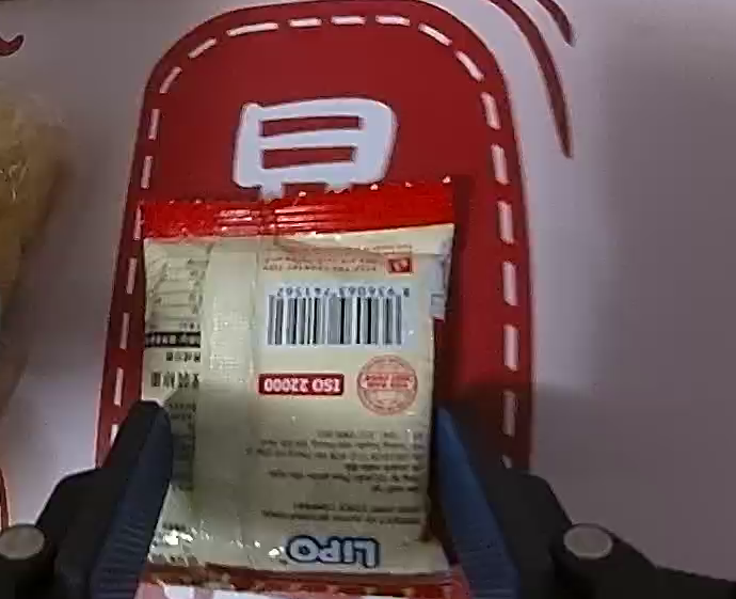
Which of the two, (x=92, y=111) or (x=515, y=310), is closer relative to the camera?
(x=515, y=310)

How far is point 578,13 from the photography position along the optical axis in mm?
144

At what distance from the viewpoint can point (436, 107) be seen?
0.477ft

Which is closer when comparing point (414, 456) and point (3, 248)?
point (414, 456)

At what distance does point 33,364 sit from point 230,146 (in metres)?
0.075

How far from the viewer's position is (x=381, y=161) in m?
0.145

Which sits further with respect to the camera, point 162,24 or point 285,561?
point 162,24

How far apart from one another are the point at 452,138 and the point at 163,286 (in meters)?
0.072

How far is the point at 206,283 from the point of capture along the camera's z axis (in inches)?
5.15

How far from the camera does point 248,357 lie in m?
0.123

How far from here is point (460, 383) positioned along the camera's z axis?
0.437 ft

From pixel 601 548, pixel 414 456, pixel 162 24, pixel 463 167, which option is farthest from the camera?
pixel 162 24

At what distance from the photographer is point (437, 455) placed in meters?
0.117

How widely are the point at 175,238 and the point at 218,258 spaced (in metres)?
0.014

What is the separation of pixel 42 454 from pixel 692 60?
0.187 meters

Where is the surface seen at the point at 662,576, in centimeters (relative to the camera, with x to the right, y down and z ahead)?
(4.1, 3.8, 7.7)

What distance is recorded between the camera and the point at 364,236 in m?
0.135

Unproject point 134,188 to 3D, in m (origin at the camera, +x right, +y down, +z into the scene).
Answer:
(-0.058, -0.027, 0.154)

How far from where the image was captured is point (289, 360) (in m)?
0.122

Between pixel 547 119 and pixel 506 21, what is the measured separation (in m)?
0.028

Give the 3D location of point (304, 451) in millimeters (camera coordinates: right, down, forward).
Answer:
(-11, 28, 118)

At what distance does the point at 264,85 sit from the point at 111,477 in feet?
0.336

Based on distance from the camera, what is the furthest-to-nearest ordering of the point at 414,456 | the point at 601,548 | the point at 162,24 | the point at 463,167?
the point at 162,24, the point at 463,167, the point at 414,456, the point at 601,548
